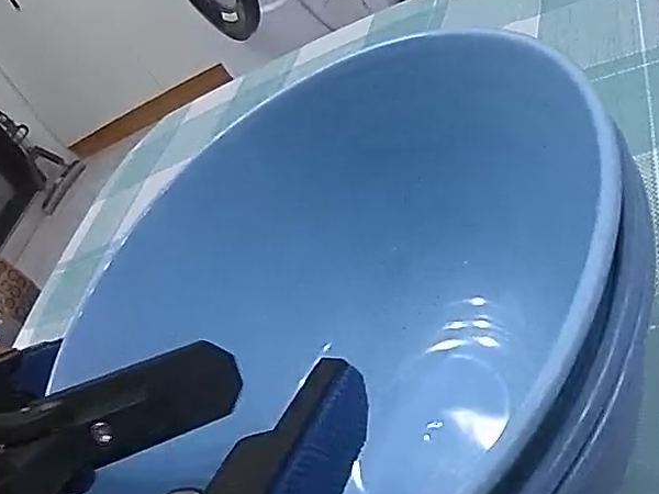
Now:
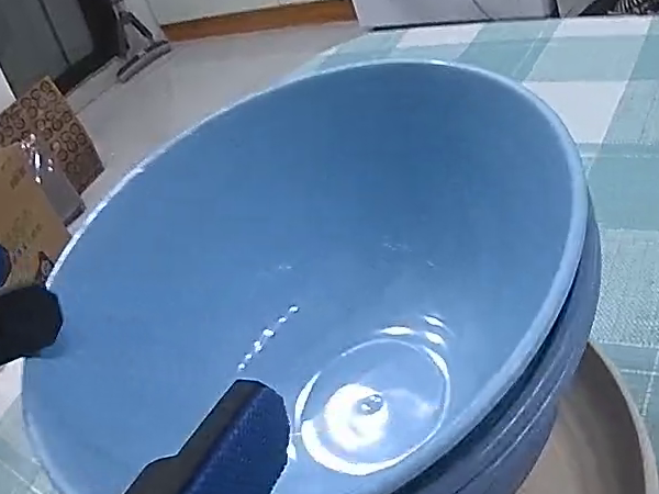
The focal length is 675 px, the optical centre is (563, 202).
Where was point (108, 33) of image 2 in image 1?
[22, 172]
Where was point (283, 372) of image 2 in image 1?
hidden
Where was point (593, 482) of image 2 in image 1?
out of view
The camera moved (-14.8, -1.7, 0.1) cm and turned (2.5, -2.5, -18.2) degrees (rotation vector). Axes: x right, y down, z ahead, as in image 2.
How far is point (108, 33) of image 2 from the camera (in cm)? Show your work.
Match in image 1: (22, 172)
Lens distortion: too large to triangulate
Depth by eye ≈ 216.9 cm
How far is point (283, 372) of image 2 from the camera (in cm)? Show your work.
Match in image 1: hidden, so can't triangulate
Depth by eye ≈ 21.7 cm
